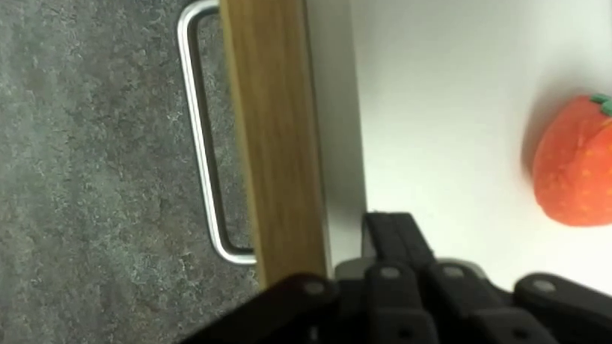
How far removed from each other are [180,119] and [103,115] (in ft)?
0.477

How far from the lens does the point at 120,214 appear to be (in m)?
1.075

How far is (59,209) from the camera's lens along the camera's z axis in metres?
1.074

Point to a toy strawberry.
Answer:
(609, 162)

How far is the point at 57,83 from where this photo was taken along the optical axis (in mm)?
995

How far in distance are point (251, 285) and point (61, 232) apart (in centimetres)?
39.7

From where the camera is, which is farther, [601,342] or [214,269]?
[214,269]

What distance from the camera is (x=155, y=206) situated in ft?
3.506

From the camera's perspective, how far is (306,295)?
117 mm

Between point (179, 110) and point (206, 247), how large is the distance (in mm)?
279

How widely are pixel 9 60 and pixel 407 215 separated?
1.021 m

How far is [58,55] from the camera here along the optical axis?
0.980 metres

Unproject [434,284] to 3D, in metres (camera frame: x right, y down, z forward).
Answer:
(0.029, 0.025, 0.125)

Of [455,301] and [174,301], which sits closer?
[455,301]

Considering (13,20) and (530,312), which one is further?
(13,20)

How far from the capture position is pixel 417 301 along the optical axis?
0.115 metres

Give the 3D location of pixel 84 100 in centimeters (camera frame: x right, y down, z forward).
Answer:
(-41.2, -13.3, 100.5)

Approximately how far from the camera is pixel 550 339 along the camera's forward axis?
9.8cm
